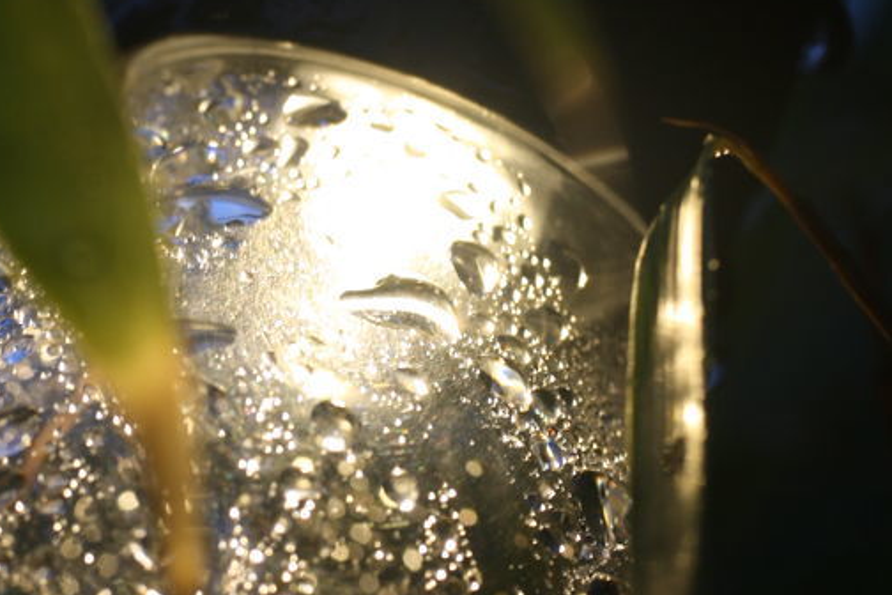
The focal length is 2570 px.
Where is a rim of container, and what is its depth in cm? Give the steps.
Location: (381, 78)
Edges: (144, 43), (643, 224)
Size in the image = sqrt((643 - 144)^2 + (224 - 43)^2) = 531 px
Actual size: about 3.2 cm
Depth = focal length * actual size / size in the image = 2570 * 3.2 / 531 = 15.5 cm
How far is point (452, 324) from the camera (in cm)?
13.6
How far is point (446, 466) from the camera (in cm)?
12.9
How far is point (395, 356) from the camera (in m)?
0.133
